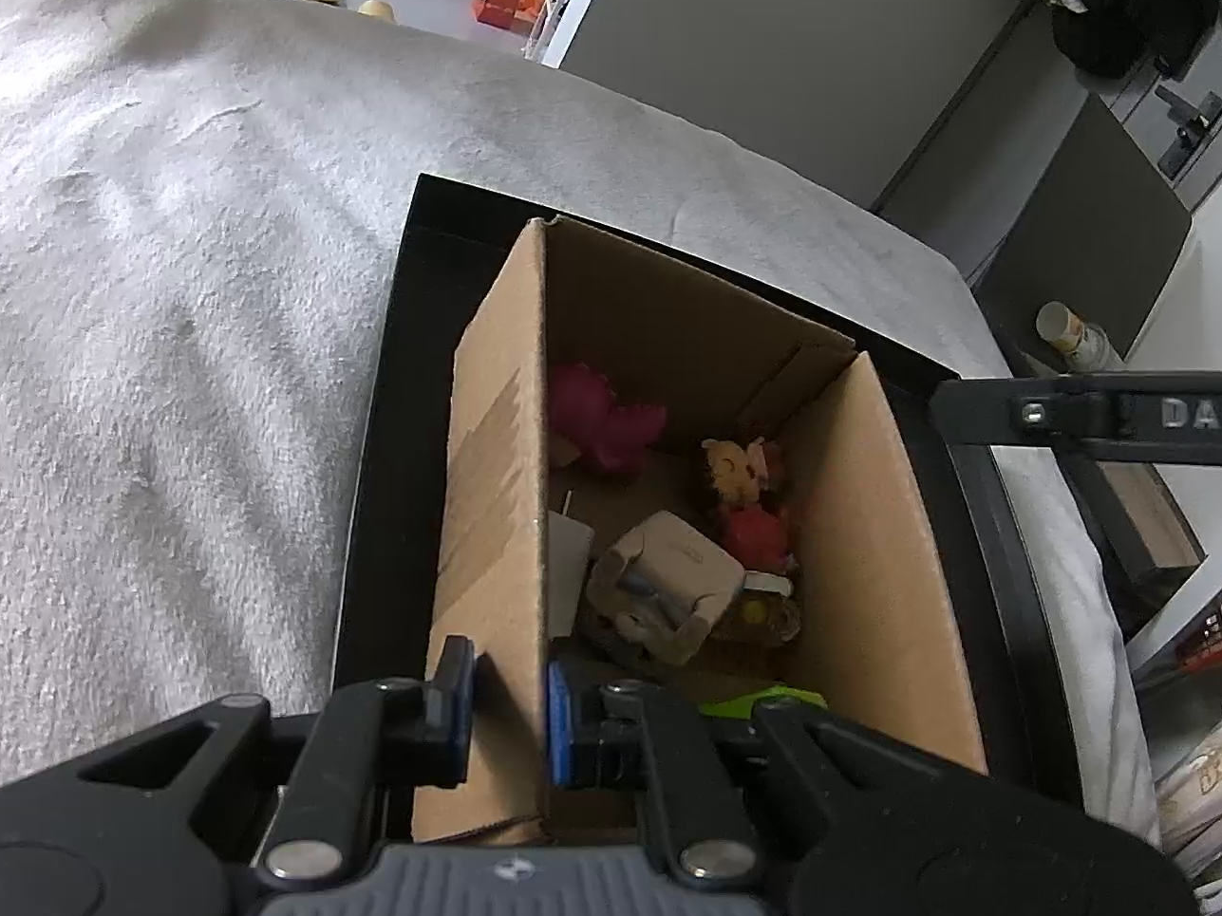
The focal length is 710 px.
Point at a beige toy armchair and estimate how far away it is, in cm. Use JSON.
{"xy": [665, 586], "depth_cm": 22.9}
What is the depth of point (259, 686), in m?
0.219
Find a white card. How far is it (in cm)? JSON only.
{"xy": [570, 558], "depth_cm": 25.1}
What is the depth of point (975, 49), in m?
1.232
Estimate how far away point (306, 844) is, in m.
0.060
